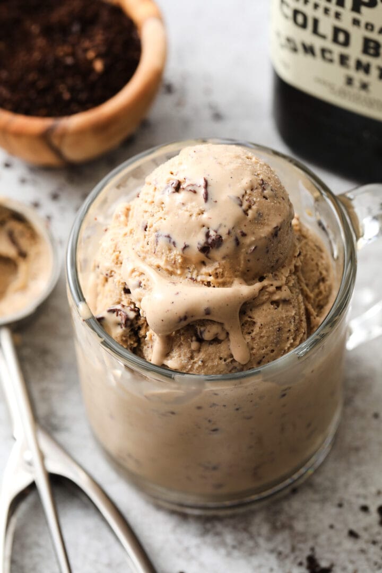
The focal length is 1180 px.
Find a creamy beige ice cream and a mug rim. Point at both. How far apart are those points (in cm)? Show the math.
Creamy beige ice cream: pixel (209, 319), depth ~ 33.8 cm
Mug rim: pixel (231, 376), depth ~ 33.2 cm
Gap across the image ~ 1.7 cm
Depth gap = 33.8 - 33.2 = 0.6 cm
Straight-line distance = sqrt(gap across the image**2 + depth gap**2) = sqrt(1.7**2 + 0.6**2) = 1.8 cm
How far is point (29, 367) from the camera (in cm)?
43.9
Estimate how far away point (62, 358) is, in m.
0.44
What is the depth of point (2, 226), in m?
0.45
